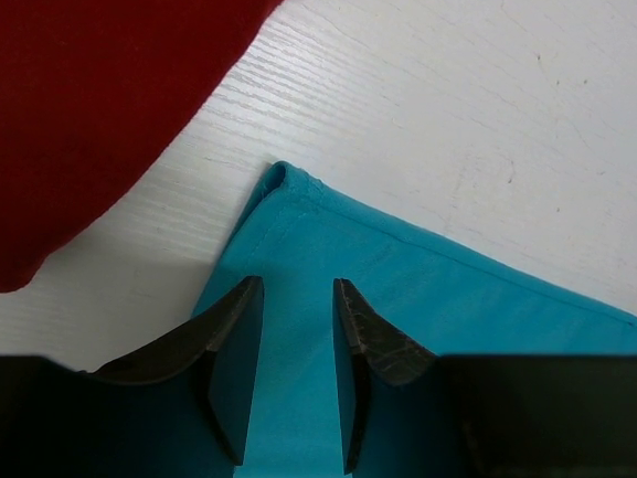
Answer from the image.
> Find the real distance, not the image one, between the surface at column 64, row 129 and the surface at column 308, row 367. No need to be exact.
Roughly 137mm.
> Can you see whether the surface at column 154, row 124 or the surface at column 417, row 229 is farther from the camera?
I'd go with the surface at column 417, row 229.
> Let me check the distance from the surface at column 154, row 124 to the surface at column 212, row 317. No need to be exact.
Roughly 63mm in a straight line.
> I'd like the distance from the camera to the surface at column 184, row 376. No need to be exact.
Approximately 67mm.
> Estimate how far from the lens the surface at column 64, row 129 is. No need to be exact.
118mm.
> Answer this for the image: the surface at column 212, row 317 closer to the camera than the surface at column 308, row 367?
Yes.
